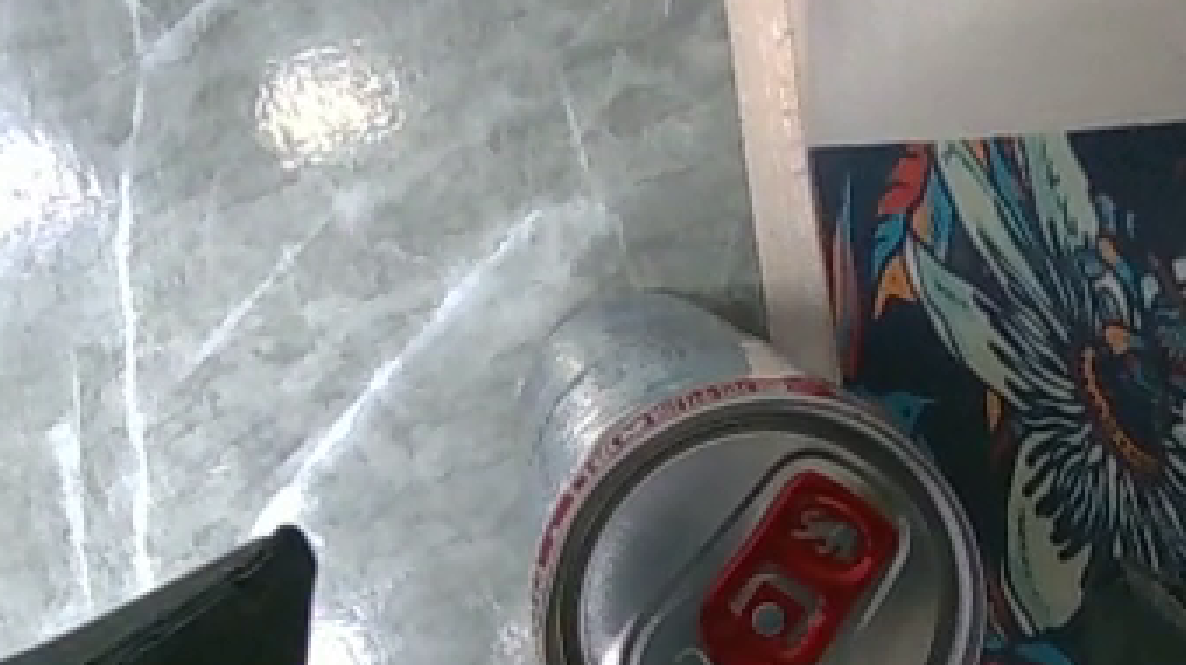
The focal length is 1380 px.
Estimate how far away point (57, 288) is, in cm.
26.0
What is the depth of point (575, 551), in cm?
14.9
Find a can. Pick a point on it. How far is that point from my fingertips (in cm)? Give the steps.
Where the fingertips would meet: at (693, 581), depth ~ 14.9 cm
Can: at (757, 565), depth ~ 15.1 cm
Ahead = object depth - fingertip depth = 15.1 - 14.9 = 0.2 cm
Right of the fingertips ~ 0.7 cm
Down from the fingertips ~ -0.2 cm
Distance = sqrt(ahead**2 + right**2 + down**2) = sqrt(0.2**2 + 0.7**2 + (-0.2)**2) = 0.8 cm
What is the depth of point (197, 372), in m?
0.267
